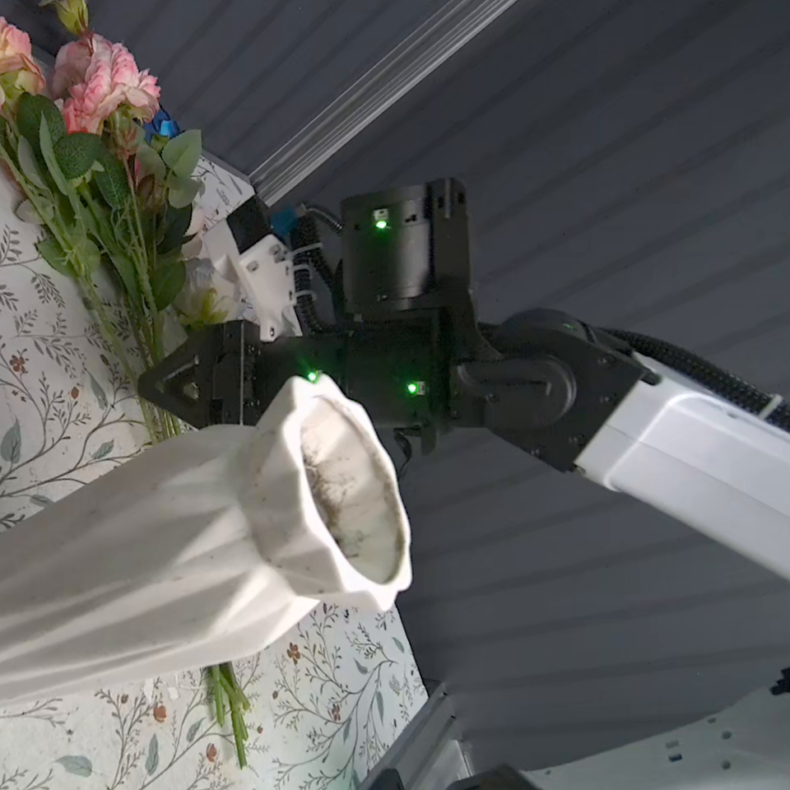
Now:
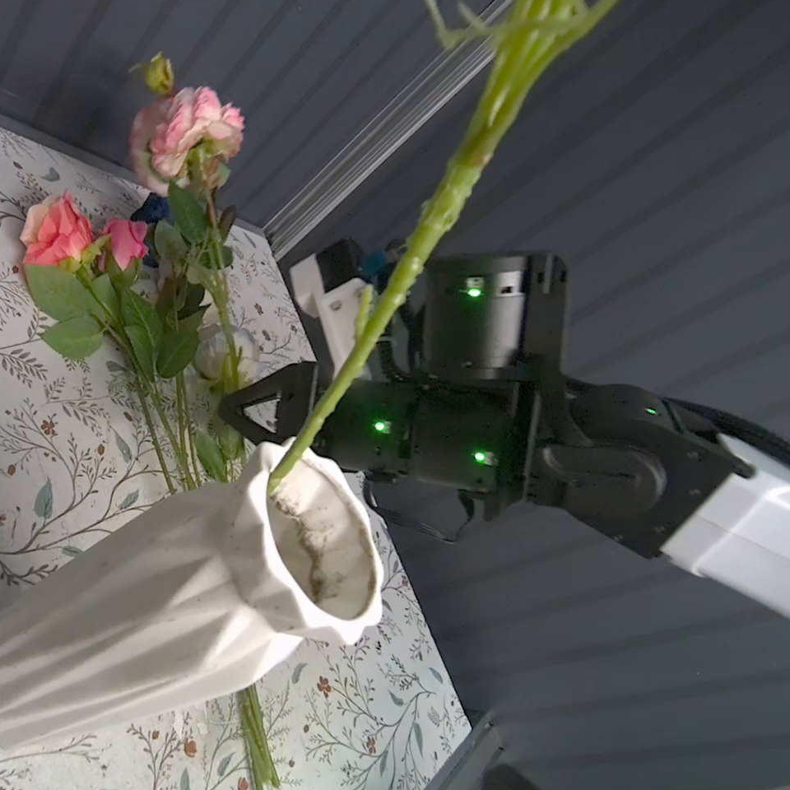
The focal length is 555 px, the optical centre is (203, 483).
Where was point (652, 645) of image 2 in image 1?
[606, 623]
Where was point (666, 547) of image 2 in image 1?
moved
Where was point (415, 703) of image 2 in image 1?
[378, 671]
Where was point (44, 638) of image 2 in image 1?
[16, 593]
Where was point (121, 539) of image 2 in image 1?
[111, 486]
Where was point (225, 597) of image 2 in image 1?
[242, 554]
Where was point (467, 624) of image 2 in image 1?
[429, 596]
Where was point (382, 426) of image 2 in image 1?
moved
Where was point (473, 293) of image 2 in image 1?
moved
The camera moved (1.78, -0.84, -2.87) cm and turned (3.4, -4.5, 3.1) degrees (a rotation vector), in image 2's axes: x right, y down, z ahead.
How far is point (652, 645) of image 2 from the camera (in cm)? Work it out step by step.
In image 1: (606, 623)
Lens distortion: small, but non-square pixels can throw off triangulation
Depth: about 61.4 cm
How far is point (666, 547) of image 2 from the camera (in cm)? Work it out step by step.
In image 1: it moved, so can't triangulate
Depth: about 27.7 cm
